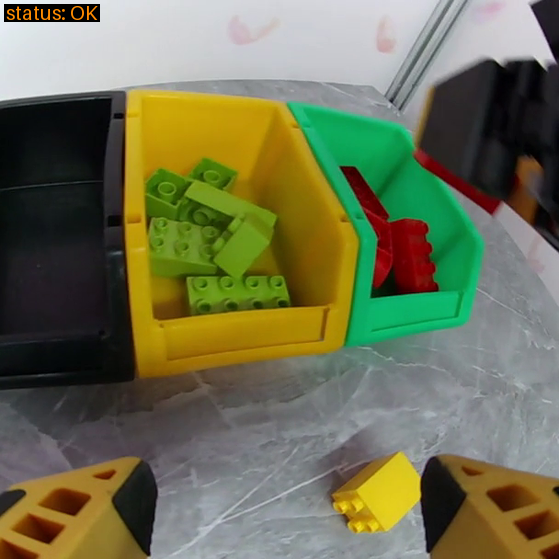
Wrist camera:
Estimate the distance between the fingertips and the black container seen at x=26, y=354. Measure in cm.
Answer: About 14.2 centimetres
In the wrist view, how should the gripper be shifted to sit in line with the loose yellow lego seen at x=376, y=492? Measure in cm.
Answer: Right by 4.4 centimetres, down by 9.5 centimetres
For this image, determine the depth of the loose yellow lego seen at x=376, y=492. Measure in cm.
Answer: About 18.1 centimetres
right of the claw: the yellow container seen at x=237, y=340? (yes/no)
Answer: No
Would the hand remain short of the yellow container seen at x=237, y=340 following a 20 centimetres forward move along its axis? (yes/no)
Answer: No
